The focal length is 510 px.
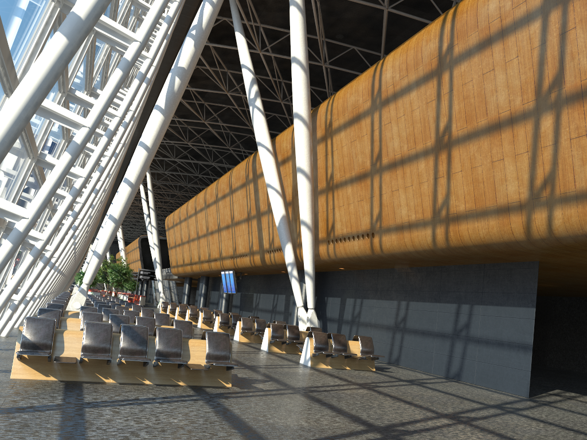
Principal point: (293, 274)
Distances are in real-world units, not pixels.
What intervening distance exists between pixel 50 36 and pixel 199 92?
35.7m

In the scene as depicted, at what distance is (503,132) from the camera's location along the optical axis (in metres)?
9.61

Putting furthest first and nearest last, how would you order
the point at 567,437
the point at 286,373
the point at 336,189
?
the point at 336,189 → the point at 286,373 → the point at 567,437

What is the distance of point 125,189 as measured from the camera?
47.8 ft

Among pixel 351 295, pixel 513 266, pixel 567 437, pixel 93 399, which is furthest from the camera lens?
pixel 351 295

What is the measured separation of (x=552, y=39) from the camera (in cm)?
844

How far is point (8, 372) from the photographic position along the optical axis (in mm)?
7600

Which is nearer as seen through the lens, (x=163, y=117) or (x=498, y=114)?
(x=498, y=114)

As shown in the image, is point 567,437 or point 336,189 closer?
point 567,437

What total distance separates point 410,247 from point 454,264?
1.72 meters

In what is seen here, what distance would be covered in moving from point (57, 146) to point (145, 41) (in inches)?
196

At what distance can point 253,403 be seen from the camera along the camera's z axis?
285 inches

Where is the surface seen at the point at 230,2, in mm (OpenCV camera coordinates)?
(-2555, -11013, 20387)

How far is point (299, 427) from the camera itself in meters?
6.09

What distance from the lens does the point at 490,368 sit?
39.8ft

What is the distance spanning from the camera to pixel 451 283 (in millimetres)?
13779

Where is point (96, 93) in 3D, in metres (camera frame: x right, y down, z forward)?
(-4.08, -3.74, 10.43)

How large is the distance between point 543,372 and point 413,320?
25.1ft

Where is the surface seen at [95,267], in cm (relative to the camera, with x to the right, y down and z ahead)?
(-578, -20, 1474)

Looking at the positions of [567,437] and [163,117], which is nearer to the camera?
[567,437]

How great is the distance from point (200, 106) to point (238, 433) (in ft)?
134

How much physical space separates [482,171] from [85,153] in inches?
447

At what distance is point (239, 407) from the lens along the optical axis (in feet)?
22.5
